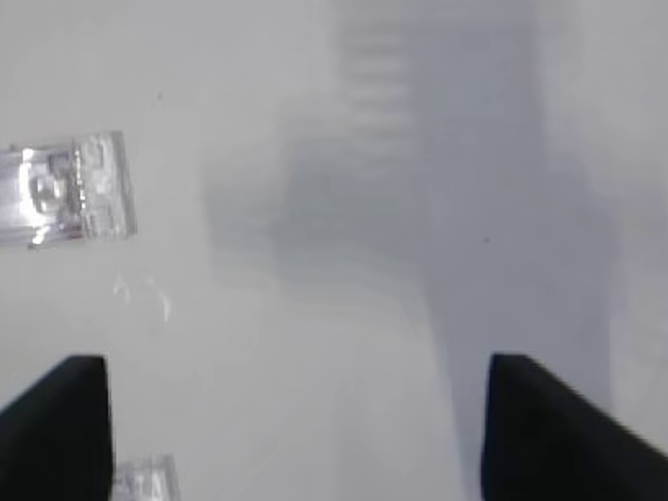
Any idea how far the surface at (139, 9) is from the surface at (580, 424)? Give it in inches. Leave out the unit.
9.0
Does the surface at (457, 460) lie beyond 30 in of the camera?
No
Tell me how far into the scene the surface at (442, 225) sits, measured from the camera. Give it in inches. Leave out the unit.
11.8
